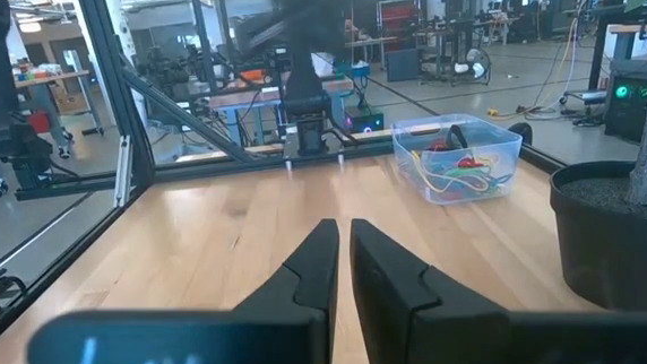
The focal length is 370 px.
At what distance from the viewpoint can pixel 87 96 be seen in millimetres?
3512

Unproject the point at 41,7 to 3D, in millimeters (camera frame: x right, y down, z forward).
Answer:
(-2748, -1702, 3428)

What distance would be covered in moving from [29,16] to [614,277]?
4.713 metres

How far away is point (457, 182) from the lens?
513 millimetres

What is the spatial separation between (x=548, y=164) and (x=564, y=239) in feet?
0.992

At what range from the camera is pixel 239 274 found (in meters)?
0.423

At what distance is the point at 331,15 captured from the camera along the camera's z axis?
42.3 cm

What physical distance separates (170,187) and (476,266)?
0.586 m

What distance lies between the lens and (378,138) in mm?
808

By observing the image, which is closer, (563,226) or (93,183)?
(563,226)

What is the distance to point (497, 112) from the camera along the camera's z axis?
144.69 inches

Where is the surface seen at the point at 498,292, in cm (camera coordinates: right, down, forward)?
(16.4, 10.4, 35.3)

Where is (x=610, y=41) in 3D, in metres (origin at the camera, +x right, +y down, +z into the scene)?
(2.751, -1.352, 3.631)

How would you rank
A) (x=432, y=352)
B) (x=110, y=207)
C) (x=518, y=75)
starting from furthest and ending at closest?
(x=518, y=75) > (x=110, y=207) > (x=432, y=352)

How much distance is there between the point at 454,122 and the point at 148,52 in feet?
9.152

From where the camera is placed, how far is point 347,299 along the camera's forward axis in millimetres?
365

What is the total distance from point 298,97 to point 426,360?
67.6 cm

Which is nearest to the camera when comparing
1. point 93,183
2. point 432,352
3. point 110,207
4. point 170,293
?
point 432,352

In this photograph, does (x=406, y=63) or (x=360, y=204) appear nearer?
(x=360, y=204)

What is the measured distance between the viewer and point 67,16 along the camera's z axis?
3522 millimetres

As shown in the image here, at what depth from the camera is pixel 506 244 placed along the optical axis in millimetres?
423

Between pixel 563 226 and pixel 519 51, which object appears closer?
pixel 563 226

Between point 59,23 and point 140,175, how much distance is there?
12.812ft
